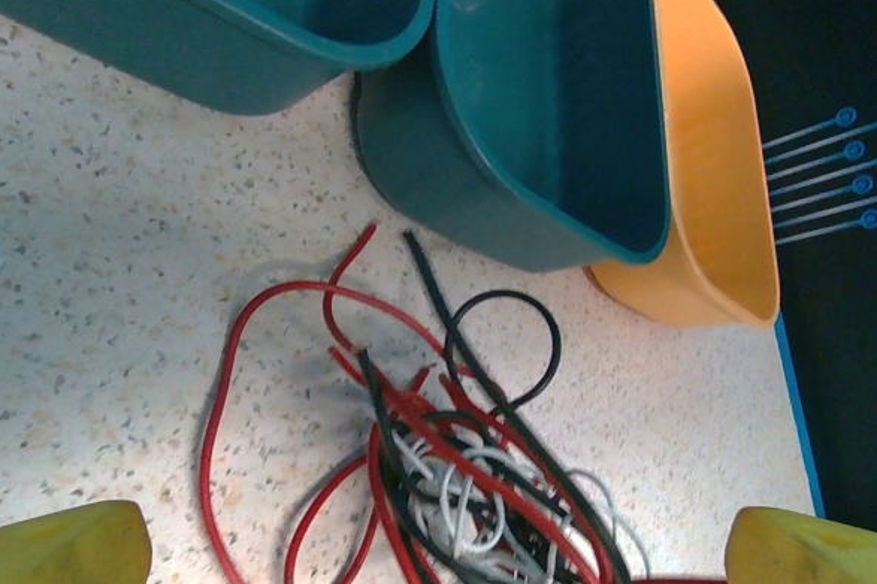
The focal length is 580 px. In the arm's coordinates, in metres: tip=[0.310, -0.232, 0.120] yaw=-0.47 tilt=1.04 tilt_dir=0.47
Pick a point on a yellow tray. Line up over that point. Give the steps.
Yellow tray: pixel (728, 268)
Spot straight below the gripper: (173, 518)
Gap right in the picture ≈ 0.359 m
Gap up in the picture ≈ 0.168 m
Picture right, in the arm's axes = (cos(yaw), sin(yaw)) = (cos(-0.47), sin(-0.47)) = (0.892, -0.453)
Picture up, in the arm's axes = (-sin(yaw), cos(yaw)) = (0.453, 0.892)
Move = gap right · picture right + gap up · picture up = 0.359 · (0.892, -0.453) + 0.168 · (0.453, 0.892) = (0.396, -0.013) m
Goal = tip + move = (0.310, -0.232) + (0.396, -0.013) = (0.706, -0.245) m
Distance to move = √(0.396² + (-0.013)²) = 0.396 m
Lined up to begin with (within 0.02 m)? 0.396 ≥ 0.02, so no
